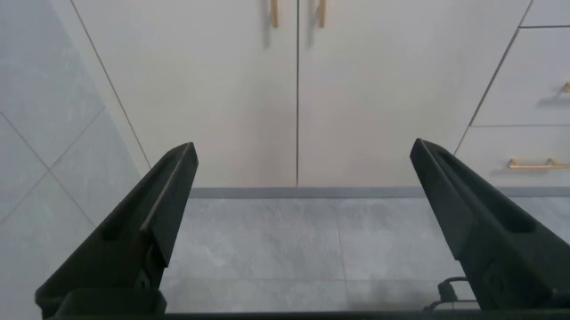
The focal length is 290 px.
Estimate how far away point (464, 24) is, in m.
0.478
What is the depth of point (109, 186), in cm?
59.2
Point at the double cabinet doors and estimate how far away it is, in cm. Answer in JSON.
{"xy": [223, 89], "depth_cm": 56.1}
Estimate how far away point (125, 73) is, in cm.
53.3
